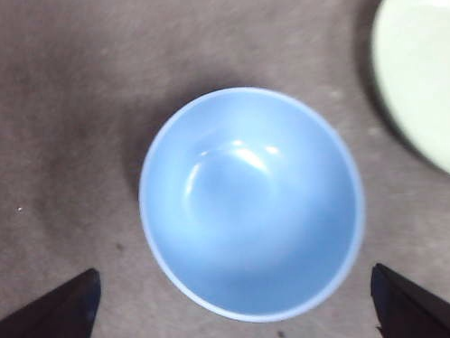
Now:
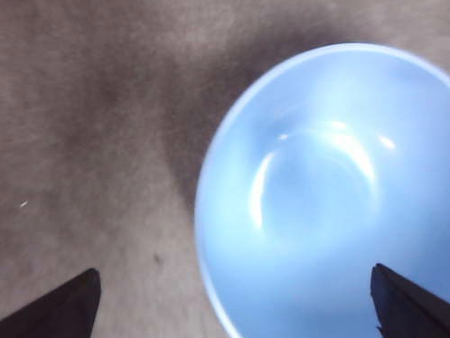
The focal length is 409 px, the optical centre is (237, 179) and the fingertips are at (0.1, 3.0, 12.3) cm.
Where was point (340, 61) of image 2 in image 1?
[235, 100]
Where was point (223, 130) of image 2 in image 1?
[154, 149]
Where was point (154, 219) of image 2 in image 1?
[115, 217]
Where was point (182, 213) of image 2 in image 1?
[136, 213]
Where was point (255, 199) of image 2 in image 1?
[187, 197]
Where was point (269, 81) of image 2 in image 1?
[185, 113]
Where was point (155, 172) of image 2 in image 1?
[116, 184]
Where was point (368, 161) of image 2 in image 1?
[267, 169]
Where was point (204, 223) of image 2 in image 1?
[150, 216]
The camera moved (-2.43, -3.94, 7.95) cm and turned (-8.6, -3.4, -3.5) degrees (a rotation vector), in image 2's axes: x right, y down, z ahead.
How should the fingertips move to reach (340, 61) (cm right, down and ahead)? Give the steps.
Match in image 1: (235, 100)
Lens distortion: small
With the camera's turn undone = (235, 100) rotated by (8.6, 3.4, 3.5) degrees = (267, 34)
Disparity in x = 267 − 340 = -73 px
Pixels from centre = 267 − 237 = 30 px
Depth = (focal length × move right − pixels from centre × move ahead) ÷ disparity = (409 × (-2.43) − 30 × 7.95) ÷ (-73) = (-993.87 − 238.5) ÷ (-73) = -1232.37 ÷ (-73) = 16.9 cm
Right of the camera = (x − centre x) × depth ÷ focal length = (340 − 237) × 16.9 ÷ 409 = 4.3 cm
Down from the camera = (y − centre y) × depth ÷ focal length = (61 − 179) × 16.9 ÷ 409 = -4.9 cm
From the fingertips = (right, down, depth) − fingertips = (4.3, -4.9, 16.9) − (0.1, 3.0, 12.3) = (4.2, -7.9, 4.6) cm
Would closing now pinch that exact spot? no
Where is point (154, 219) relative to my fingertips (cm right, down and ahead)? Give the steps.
Match in image 1: (115, 217)
Lens distortion: small
With the camera's turn undone = (115, 217) rotated by (8.6, 3.4, 3.5) degrees = (141, 149)
Disparity in y = 149 − 219 = -70 px
Pixels from centre = 149 − 179 = -30 px
Depth = (focal length × move down − pixels from centre × move ahead) ÷ disparity = (409 × (-3.94) − (-30) × 7.95) ÷ (-70) = (-1611.46 − (-238.5)) ÷ (-70) = -1372.96 ÷ (-70) = 19.6 cm
Right of the camera = (x − centre x) × depth ÷ focal length = (154 − 237) × 19.6 ÷ 409 = -4.0 cm
Down from the camera = (y − centre y) × depth ÷ focal length = (219 − 179) × 19.6 ÷ 409 = 1.9 cm
From the fingertips = (right, down, depth) − fingertips = (-4.0, 1.9, 19.6) − (0.1, 3.0, 12.3) = (-4.1, -1.1, 7.3) cm
Would closing now pinch that exact spot? no
